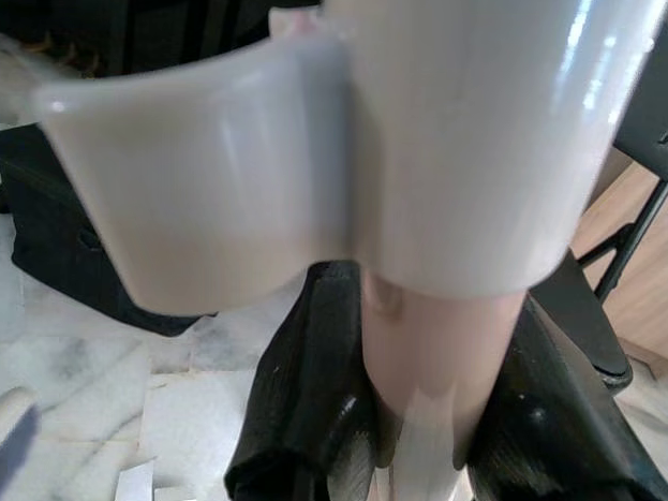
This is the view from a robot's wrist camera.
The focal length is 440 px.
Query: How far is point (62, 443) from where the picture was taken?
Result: About 61.6 cm from the camera.
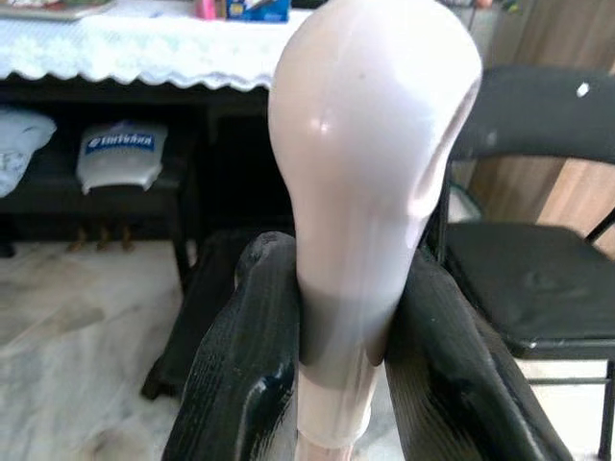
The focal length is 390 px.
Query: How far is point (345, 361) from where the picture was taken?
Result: About 8.2 cm from the camera.
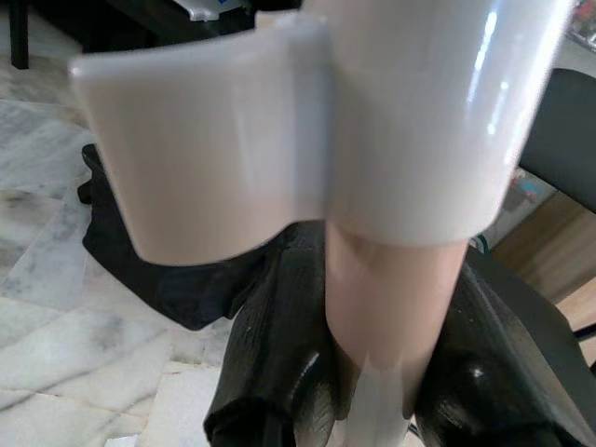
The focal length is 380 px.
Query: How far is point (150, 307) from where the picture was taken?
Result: About 77.8 cm from the camera.
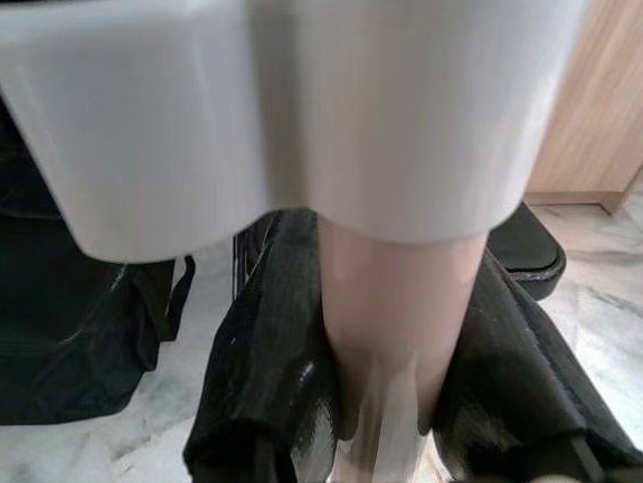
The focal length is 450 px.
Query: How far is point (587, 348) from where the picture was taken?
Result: About 91.4 cm from the camera.
